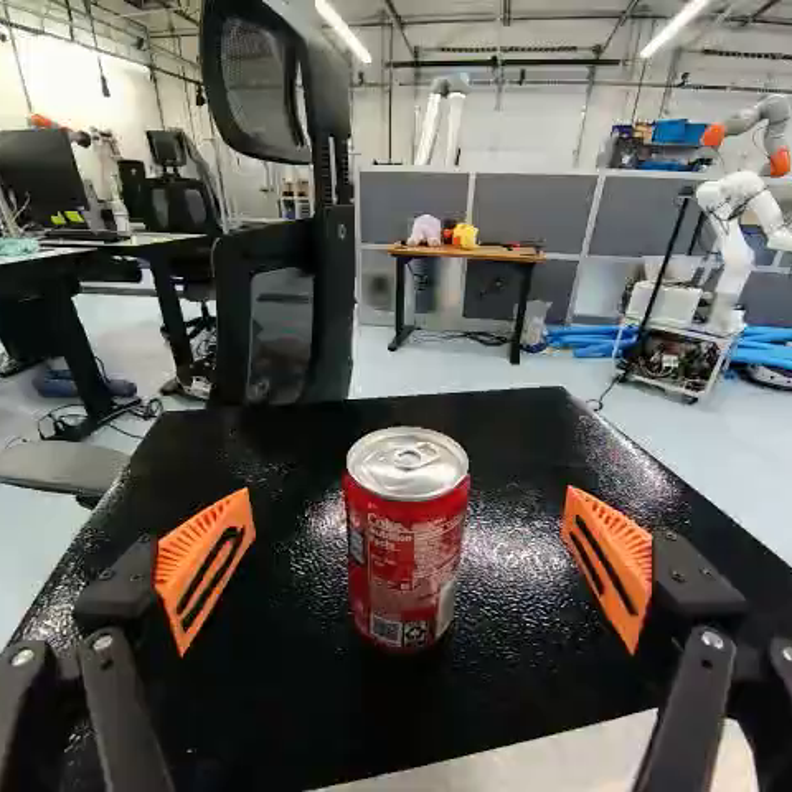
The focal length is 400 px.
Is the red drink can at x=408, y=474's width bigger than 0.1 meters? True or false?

False

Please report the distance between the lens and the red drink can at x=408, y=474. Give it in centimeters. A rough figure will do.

~17 centimeters

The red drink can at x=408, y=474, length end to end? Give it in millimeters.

~110 millimeters

